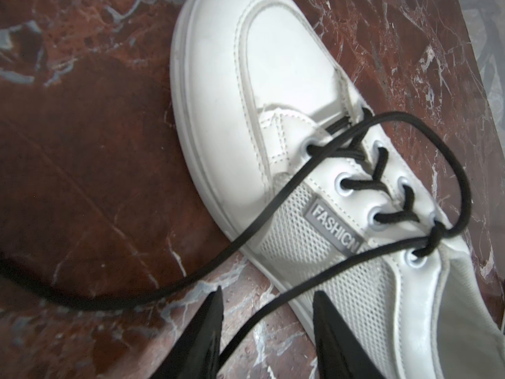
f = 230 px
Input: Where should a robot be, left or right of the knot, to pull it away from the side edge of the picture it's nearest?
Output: left
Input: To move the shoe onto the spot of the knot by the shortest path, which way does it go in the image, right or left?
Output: right
